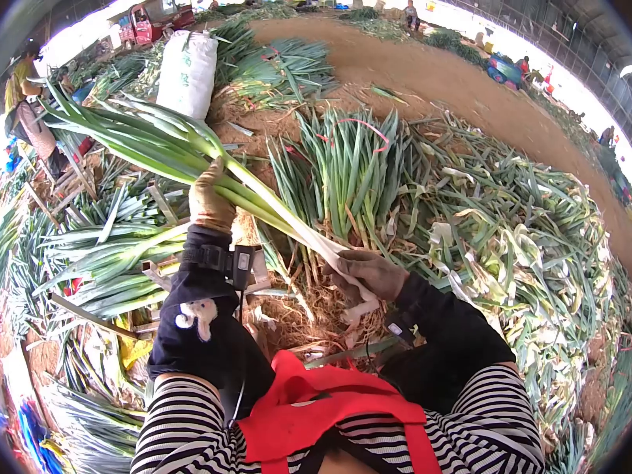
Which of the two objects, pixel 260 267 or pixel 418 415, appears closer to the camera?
pixel 418 415

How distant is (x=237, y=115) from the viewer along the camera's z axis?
1383mm

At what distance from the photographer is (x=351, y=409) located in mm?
224

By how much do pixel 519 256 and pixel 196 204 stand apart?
1.02m

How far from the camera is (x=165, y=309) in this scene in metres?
0.28

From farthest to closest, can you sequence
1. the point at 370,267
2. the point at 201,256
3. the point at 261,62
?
1. the point at 261,62
2. the point at 370,267
3. the point at 201,256

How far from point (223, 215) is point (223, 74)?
5.080 feet

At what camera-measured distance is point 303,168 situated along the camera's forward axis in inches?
45.70

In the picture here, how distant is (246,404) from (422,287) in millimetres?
348

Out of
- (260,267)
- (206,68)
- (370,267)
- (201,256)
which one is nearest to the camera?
(201,256)

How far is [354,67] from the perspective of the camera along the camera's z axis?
2067mm

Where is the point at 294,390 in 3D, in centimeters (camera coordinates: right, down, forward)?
(-3.8, 27.9, 37.5)

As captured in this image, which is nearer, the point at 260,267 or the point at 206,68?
the point at 260,267

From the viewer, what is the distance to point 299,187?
1.08 m

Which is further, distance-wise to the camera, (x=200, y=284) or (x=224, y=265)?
(x=224, y=265)

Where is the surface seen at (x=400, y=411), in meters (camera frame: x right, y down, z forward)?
(0.100, 0.204, 0.218)

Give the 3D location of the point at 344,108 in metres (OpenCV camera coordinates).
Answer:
(0.204, -0.895, 1.509)

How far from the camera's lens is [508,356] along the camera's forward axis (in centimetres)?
27.1

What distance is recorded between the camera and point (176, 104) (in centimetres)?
106.0

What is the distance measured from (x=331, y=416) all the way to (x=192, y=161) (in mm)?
425

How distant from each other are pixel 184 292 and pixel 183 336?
58 millimetres

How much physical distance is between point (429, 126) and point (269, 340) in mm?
1660

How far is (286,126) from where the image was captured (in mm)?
1369
